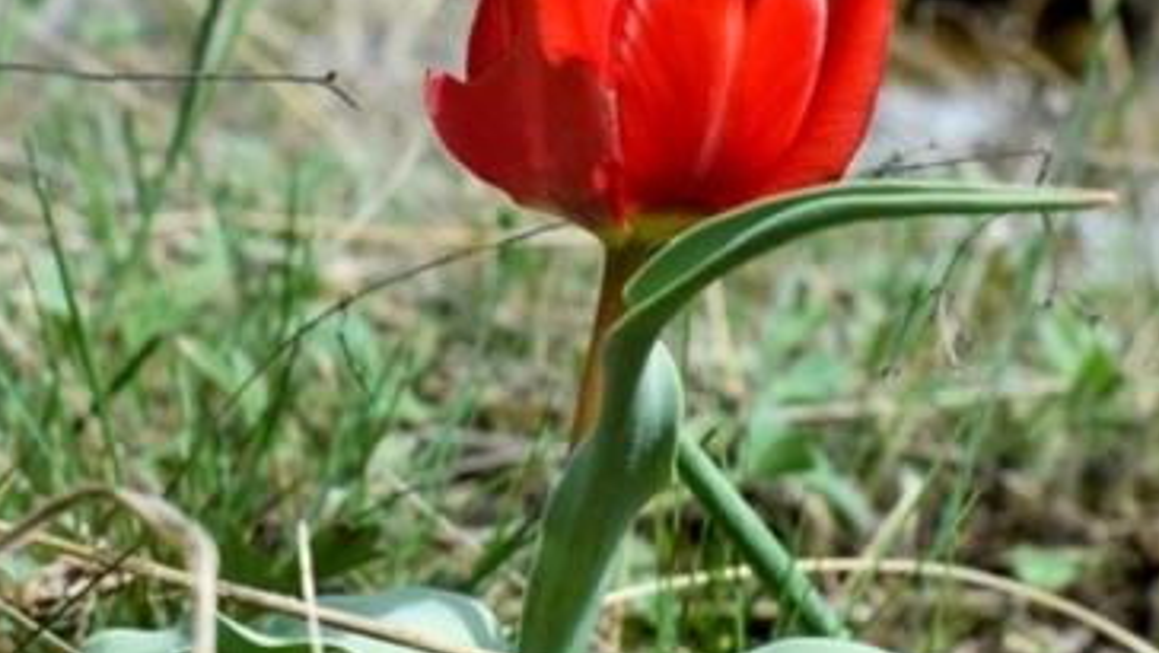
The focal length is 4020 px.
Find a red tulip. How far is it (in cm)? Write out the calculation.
Position in the image: (657, 33)
Opposite edges: (479, 14), (883, 58)
Apparent size = √((883 − 479)² + (58 − 14)²) = 406 px
True size ≈ 5.8 cm
Depth = focal length × true size ÷ apparent size = 4020 × 5.8 ÷ 406 = 57.4 cm
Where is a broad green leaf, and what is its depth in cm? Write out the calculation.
Position in the image: (810, 218)
Opposite edges: (632, 281), (1103, 192)
Apparent size = √((1103 − 632)² + (281 − 192)²) = 479 px
True size ≈ 6.3 cm
Depth = focal length × true size ÷ apparent size = 4020 × 6.3 ÷ 479 = 52.9 cm
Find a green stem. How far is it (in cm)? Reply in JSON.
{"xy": [590, 539], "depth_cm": 58.7}
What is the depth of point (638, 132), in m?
0.575
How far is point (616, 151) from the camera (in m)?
0.575
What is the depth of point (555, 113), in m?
0.573
